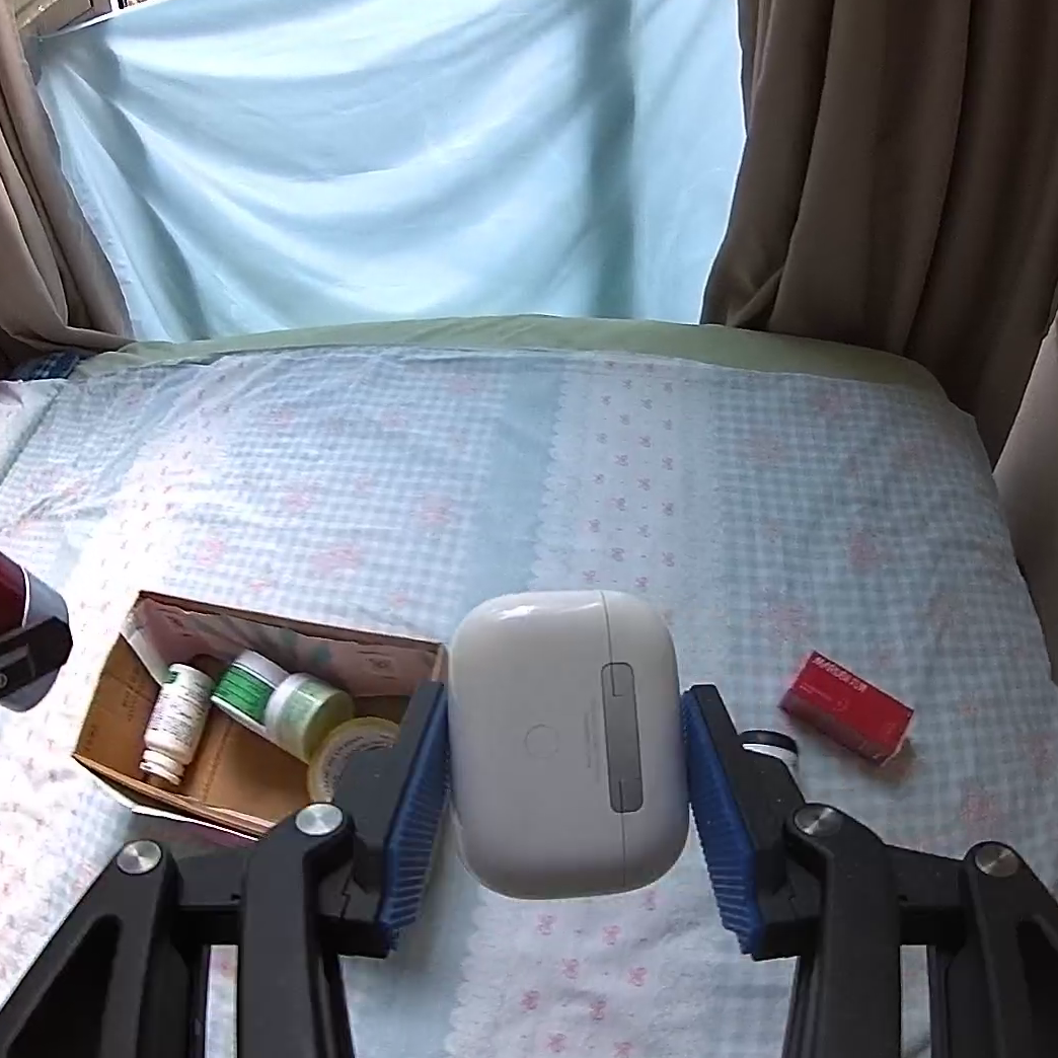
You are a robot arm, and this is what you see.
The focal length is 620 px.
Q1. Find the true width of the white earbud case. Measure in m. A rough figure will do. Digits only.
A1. 0.04

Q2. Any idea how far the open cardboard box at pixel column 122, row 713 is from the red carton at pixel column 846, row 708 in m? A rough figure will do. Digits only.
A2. 0.61

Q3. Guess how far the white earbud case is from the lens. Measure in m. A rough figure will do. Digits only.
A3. 0.10

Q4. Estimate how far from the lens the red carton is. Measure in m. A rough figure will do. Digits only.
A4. 0.43

